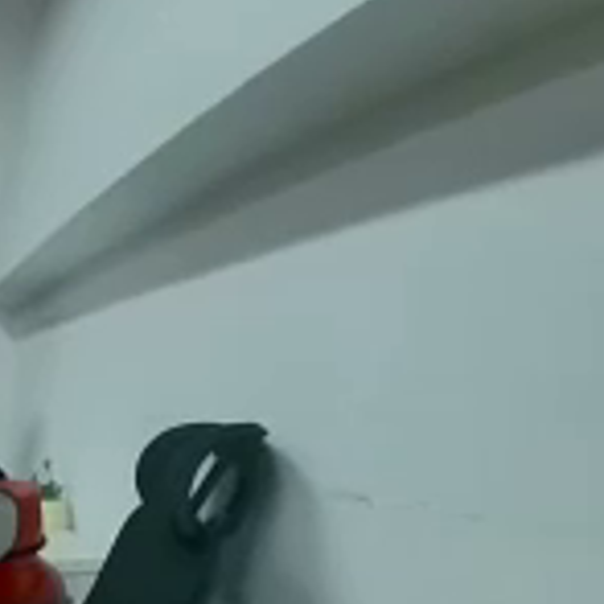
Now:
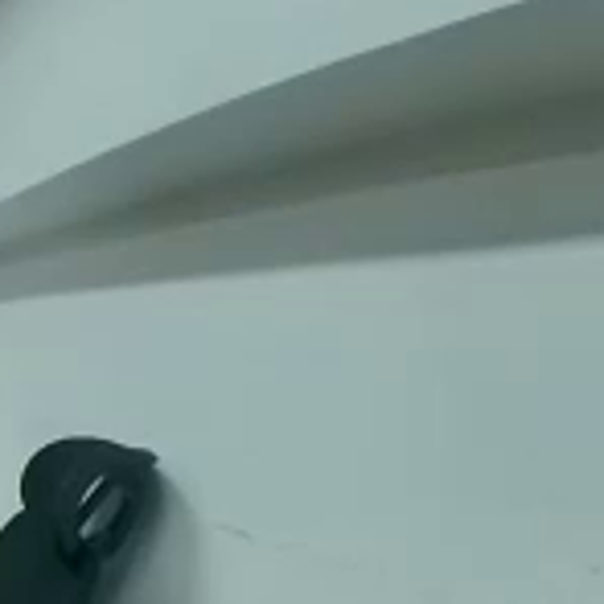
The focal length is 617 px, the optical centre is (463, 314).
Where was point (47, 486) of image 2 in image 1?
[159, 477]
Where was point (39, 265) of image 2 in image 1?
[130, 266]
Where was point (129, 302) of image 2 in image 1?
[221, 284]
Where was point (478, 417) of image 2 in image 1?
[599, 337]
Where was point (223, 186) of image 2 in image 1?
[298, 151]
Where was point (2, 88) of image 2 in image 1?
[69, 104]
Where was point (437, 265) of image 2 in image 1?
[532, 184]
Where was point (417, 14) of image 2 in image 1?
out of view
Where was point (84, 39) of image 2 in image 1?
[138, 36]
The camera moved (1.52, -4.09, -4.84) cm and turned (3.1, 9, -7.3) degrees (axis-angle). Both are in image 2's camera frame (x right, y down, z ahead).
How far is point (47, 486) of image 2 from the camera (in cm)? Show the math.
Match in image 1: (159, 477)
Lens distortion: too large to triangulate
Estimated depth ≈ 78.3 cm
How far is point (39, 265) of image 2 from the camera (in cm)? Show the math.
Match in image 1: (130, 266)
Lens distortion: too large to triangulate
Estimated depth ≈ 127.7 cm
